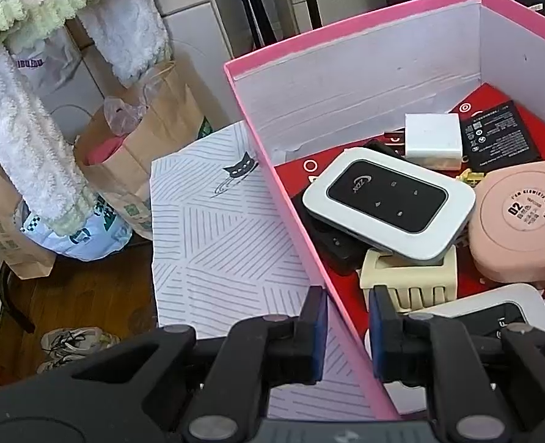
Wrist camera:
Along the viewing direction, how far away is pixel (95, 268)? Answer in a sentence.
The distance between the lens and pixel (95, 268) is 1307 mm.
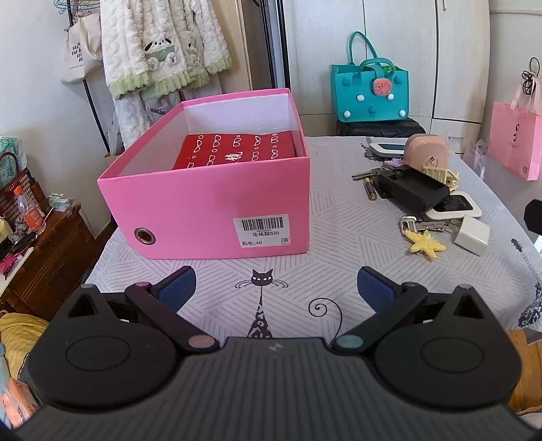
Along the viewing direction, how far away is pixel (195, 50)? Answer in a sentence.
The distance between the lens and pixel (195, 50) is 832 mm.
